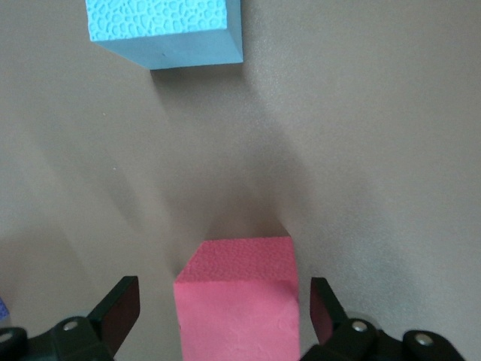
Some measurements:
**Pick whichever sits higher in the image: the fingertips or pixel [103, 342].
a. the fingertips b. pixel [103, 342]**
a

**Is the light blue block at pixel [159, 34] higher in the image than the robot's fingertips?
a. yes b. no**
a

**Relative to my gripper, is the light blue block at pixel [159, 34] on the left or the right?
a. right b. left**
b

